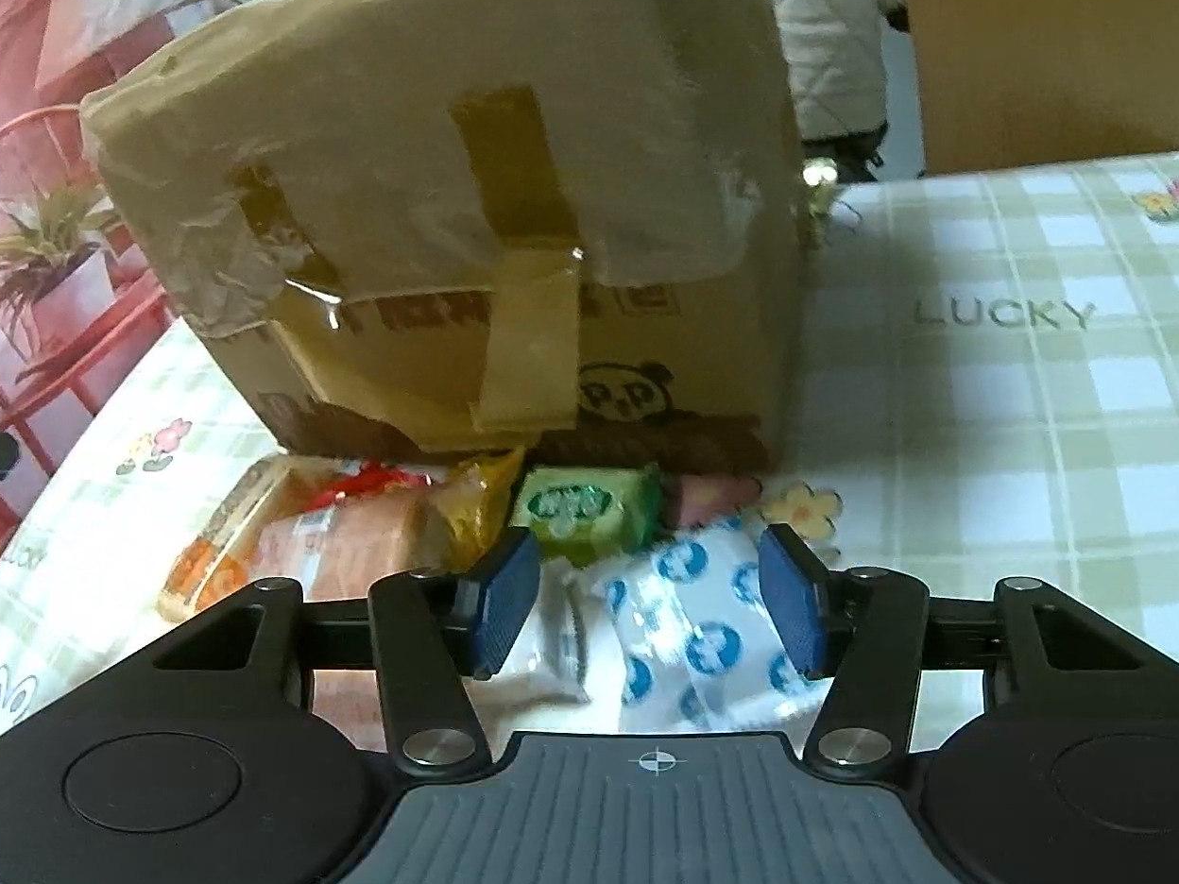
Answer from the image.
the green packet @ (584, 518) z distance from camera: 29 centimeters
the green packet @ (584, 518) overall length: 6 centimeters
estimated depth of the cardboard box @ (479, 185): 23 centimeters
